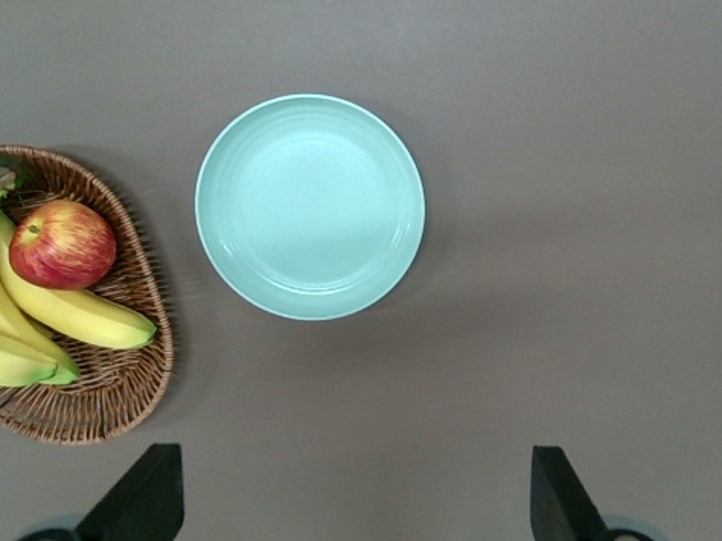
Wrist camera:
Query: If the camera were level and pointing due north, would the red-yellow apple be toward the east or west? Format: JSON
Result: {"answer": "west"}
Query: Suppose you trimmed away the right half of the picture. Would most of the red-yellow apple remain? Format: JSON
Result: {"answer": "yes"}
